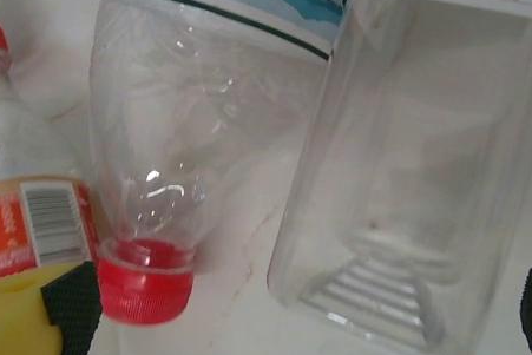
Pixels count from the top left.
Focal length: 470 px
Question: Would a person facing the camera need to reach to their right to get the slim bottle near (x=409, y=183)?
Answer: no

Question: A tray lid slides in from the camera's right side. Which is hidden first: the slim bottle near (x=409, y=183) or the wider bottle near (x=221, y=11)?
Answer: the slim bottle

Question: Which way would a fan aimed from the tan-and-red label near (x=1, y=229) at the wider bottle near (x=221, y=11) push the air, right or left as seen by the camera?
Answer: right

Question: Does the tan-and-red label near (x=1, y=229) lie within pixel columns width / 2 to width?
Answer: no

